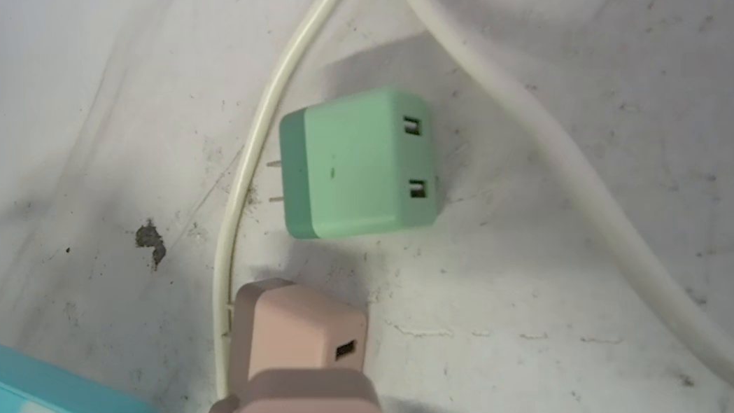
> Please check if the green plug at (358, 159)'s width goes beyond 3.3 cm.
yes
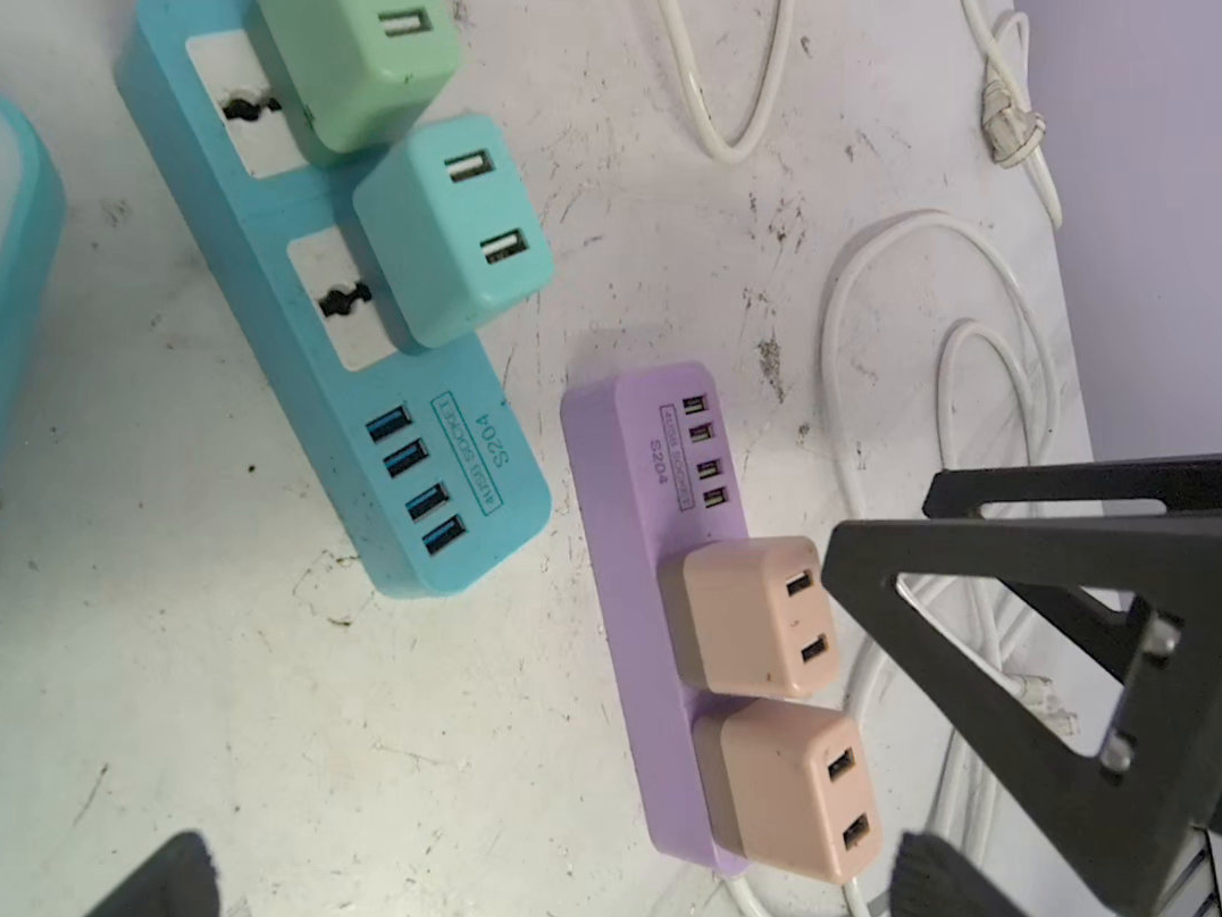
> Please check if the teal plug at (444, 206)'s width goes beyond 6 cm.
no
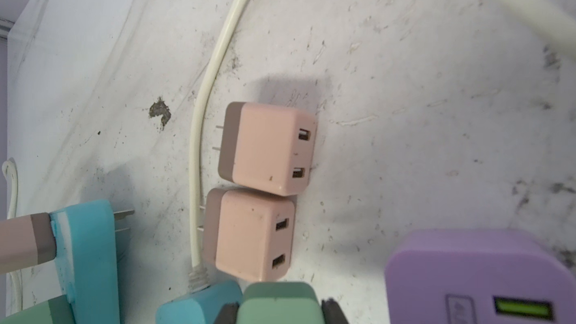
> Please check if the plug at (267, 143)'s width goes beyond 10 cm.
no
